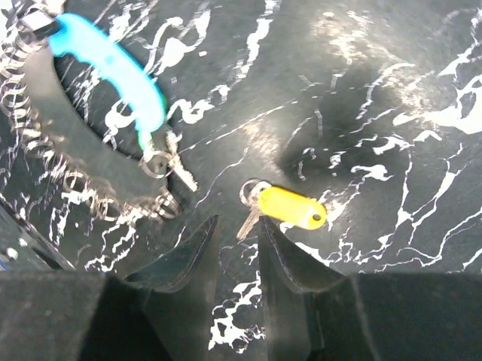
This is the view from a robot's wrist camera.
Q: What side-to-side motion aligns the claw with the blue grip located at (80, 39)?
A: left: 11.8 cm
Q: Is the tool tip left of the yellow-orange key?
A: yes
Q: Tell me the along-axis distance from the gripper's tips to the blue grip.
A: 14.1 cm
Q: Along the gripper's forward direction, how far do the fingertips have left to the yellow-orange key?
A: 4.3 cm
